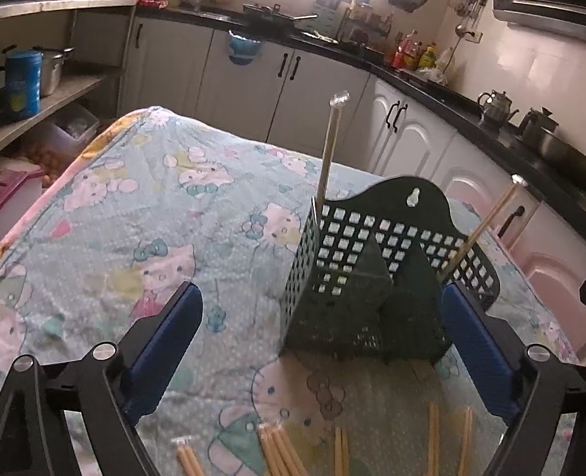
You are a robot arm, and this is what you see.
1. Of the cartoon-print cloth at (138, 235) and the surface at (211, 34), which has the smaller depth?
cartoon-print cloth at (138, 235)
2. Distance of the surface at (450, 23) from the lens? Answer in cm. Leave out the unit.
158.4
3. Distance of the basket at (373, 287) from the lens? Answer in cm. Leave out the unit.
23.1
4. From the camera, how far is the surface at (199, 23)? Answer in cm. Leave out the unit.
121.9
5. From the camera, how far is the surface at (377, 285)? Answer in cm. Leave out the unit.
23.0
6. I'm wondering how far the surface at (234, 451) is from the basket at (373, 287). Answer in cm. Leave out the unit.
16.2
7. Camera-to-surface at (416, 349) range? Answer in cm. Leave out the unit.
29.1
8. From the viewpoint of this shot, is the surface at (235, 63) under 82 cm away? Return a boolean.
false
